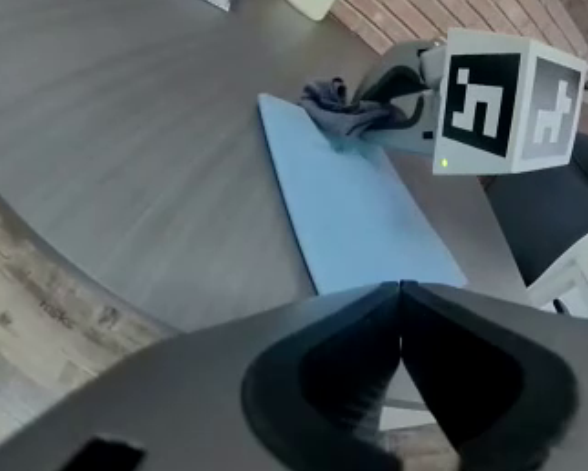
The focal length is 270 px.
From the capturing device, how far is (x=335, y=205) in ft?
0.702

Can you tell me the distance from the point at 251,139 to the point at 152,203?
95 millimetres

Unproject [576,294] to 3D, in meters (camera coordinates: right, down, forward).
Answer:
(1.167, 0.370, 0.834)

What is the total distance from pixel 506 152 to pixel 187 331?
0.169 metres

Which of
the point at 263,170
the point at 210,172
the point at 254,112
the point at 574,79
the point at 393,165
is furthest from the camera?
the point at 393,165

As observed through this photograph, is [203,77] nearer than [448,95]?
No

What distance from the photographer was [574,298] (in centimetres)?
84.4

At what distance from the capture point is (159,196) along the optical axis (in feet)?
0.516

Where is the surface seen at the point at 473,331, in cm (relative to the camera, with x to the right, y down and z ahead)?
(4.7, 3.0, 6.8)

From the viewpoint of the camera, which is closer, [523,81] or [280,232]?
[523,81]

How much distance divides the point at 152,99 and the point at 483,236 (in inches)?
16.91

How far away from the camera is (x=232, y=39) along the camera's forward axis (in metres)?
0.275

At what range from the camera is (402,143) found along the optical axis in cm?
21.2

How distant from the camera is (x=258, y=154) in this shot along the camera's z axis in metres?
0.212

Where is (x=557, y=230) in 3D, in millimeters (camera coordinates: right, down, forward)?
(892, 51, 690)

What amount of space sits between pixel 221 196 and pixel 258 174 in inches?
1.42

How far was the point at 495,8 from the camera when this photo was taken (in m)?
0.441

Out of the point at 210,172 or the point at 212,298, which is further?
the point at 210,172

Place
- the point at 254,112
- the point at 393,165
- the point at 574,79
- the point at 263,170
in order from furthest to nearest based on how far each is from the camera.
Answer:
the point at 393,165, the point at 254,112, the point at 263,170, the point at 574,79

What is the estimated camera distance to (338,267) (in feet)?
0.610

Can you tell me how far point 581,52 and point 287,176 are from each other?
3.356 ft

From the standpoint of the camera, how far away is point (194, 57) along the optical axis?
0.739 ft

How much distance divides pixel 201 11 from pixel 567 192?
3.595 ft
